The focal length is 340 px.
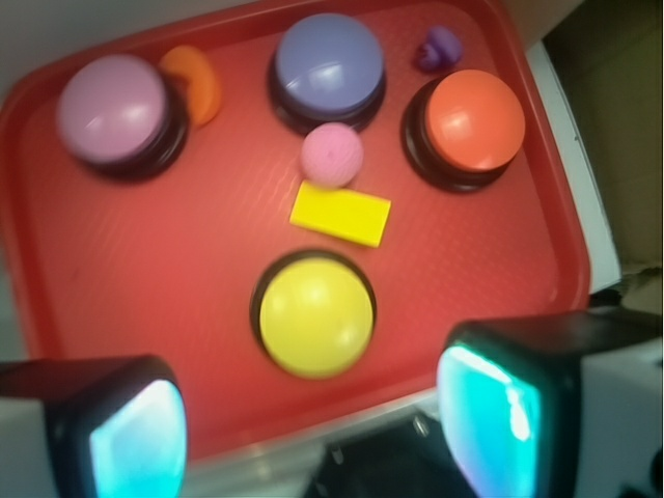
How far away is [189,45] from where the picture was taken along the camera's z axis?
0.813ft

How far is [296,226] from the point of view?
248mm

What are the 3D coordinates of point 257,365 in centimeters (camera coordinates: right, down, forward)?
(-4.1, 7.9, 24.1)

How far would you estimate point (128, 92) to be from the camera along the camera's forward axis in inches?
8.52

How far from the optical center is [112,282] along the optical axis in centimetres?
23.9

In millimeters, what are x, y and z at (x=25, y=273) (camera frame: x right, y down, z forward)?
(-205, 14, 226)

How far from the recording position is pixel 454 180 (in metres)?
0.24

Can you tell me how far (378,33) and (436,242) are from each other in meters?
0.17

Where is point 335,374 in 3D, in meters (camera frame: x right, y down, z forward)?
(0.013, 0.078, 0.221)

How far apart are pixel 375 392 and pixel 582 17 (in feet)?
1.12

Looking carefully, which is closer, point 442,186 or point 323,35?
point 323,35

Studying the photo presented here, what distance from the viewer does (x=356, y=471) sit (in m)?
0.21

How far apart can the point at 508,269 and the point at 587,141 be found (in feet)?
0.46

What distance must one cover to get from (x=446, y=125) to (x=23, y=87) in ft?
1.02

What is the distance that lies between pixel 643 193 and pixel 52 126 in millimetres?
463

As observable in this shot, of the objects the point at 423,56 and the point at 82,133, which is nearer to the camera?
the point at 82,133

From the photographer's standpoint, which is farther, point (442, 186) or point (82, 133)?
point (442, 186)

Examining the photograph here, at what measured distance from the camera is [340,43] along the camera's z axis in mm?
221

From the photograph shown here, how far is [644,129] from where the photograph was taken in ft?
0.76

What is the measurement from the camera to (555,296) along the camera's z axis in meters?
0.26

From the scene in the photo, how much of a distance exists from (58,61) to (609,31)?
16.71 inches
